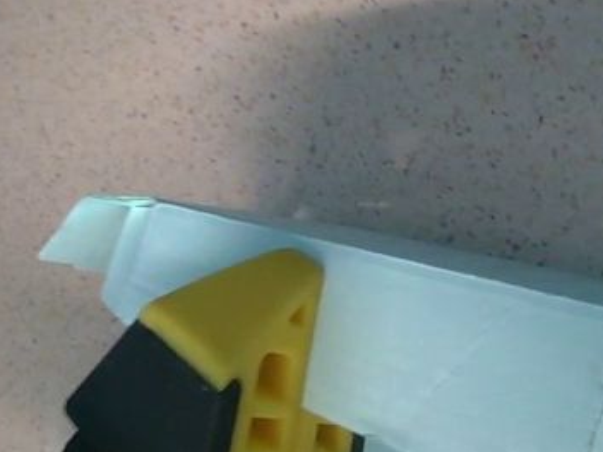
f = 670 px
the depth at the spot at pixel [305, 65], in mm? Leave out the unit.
330
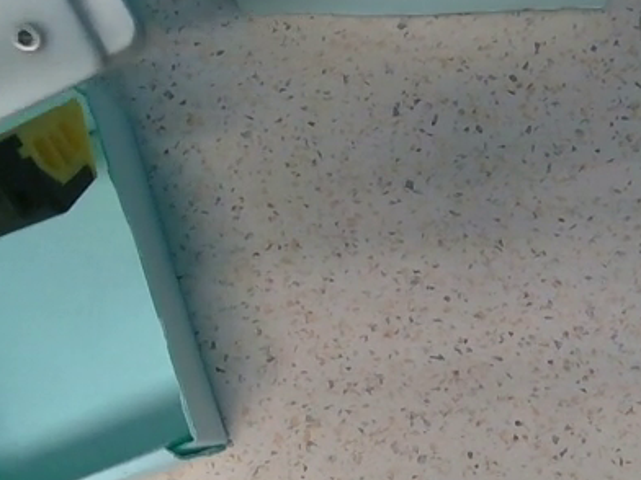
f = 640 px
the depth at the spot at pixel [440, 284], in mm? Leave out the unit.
242
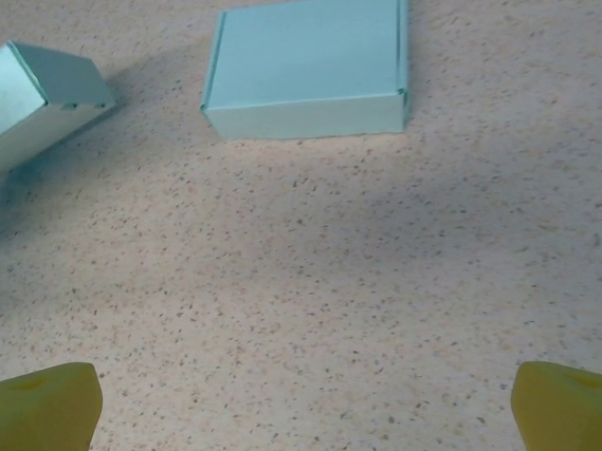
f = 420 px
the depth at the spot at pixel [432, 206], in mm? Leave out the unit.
288
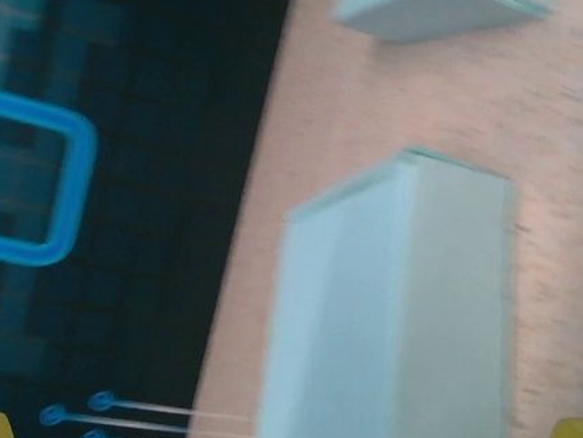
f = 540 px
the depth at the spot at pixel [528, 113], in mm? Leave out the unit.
192
